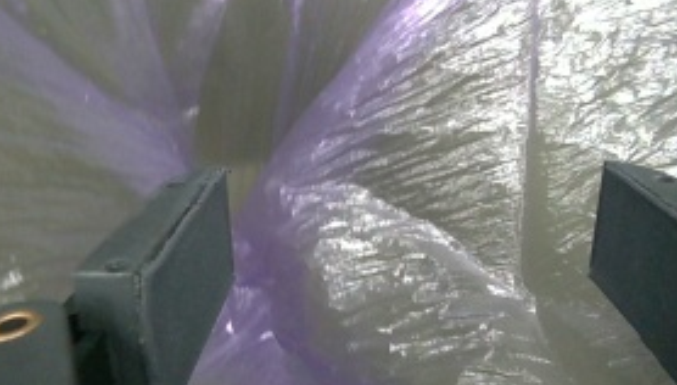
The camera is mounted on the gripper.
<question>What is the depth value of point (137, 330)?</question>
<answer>6.8 centimetres</answer>
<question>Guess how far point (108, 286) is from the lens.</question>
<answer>6.7 centimetres</answer>
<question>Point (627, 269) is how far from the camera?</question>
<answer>8.8 centimetres</answer>
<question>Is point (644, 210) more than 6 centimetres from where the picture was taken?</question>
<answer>yes</answer>
